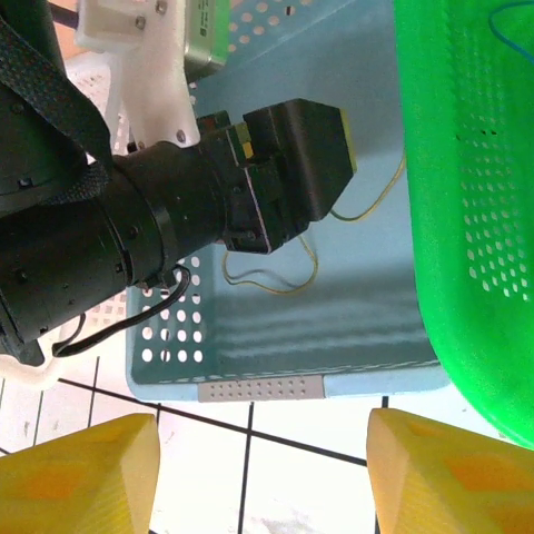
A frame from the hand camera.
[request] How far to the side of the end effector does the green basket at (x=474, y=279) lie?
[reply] 8.4cm to the right
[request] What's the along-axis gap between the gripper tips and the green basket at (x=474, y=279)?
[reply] 8.3cm
